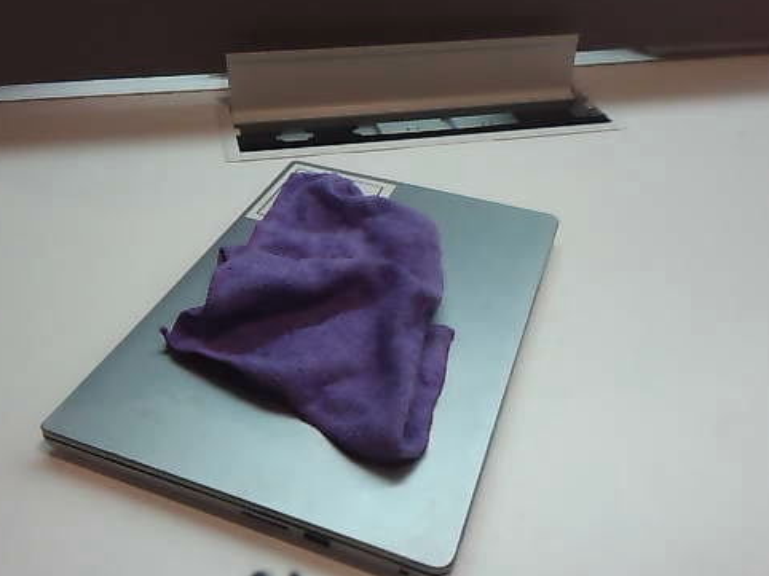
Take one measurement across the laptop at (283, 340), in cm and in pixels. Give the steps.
True size ≈ 22.7 cm
Opposite edges: (159, 302), (500, 406)
Apparent size = √((500 − 159)² + (406 − 302)²) = 357 px
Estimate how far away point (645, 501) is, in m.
0.390
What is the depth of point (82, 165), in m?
0.651
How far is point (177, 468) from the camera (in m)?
0.371
